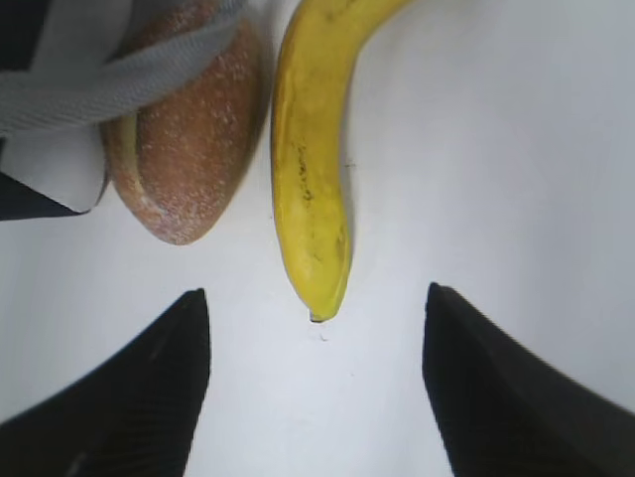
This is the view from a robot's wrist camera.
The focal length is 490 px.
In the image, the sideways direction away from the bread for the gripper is right.
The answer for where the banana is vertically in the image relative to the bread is up.
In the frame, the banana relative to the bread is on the right.
